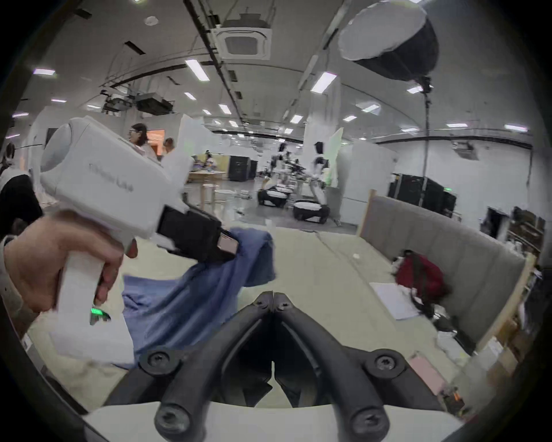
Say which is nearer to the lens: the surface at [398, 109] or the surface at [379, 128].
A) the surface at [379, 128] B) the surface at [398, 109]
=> B
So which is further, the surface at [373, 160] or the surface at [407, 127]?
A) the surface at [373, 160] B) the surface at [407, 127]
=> B
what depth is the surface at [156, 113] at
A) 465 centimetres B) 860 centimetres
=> A
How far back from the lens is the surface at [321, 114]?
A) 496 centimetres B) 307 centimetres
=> A
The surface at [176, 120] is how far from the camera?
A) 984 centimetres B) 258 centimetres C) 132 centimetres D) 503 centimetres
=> D
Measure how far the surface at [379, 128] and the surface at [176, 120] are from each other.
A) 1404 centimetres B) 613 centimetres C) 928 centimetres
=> C
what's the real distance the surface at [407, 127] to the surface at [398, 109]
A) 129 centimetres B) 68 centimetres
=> A
